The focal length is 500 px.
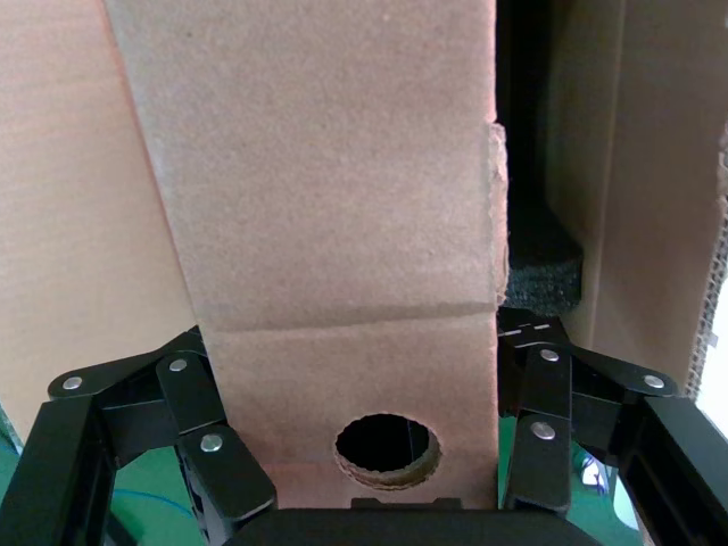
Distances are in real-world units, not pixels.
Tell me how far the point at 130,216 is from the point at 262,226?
0.852 feet

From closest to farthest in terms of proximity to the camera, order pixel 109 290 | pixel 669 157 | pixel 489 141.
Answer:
pixel 489 141, pixel 669 157, pixel 109 290

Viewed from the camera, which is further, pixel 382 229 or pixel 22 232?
pixel 22 232

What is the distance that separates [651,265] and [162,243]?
0.29 metres

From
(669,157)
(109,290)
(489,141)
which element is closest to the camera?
(489,141)

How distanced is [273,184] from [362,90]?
0.070ft

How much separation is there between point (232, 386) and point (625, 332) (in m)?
0.27

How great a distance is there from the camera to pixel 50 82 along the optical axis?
26.6cm

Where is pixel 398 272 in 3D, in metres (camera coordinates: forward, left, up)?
(0.090, -0.006, 0.000)

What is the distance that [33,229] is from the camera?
291 mm

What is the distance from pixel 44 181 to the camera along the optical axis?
0.930 feet

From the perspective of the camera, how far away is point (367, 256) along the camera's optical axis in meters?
0.09

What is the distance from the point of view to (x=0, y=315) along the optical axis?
0.987 ft

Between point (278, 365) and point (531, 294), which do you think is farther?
point (531, 294)

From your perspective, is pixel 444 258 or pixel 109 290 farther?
pixel 109 290

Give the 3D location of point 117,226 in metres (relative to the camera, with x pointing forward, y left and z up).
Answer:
(0.309, 0.156, 0.029)

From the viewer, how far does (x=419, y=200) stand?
8.5 cm

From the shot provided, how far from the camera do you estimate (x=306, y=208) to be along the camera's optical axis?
0.09m

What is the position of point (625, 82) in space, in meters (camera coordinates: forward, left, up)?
(0.270, -0.141, 0.103)

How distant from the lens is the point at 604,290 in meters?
0.32

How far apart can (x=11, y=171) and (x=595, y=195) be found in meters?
0.35

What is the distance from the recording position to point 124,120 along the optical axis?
0.29m
